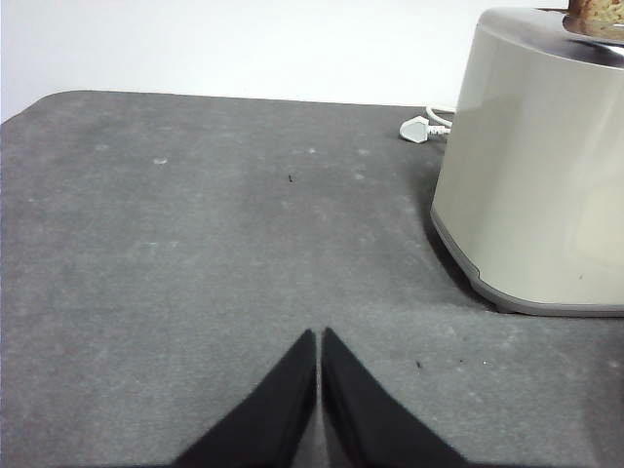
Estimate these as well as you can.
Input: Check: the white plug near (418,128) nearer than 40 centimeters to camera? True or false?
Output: false
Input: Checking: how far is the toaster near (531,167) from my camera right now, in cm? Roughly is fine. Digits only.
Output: 26
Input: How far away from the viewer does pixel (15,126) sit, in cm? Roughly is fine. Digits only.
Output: 54
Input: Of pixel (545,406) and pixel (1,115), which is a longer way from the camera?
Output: pixel (1,115)
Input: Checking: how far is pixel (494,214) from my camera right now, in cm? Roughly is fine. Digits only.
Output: 29
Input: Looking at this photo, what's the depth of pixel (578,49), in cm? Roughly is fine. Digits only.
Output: 22
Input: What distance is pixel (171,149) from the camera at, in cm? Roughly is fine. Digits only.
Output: 52
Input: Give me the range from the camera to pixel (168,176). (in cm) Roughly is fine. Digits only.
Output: 46
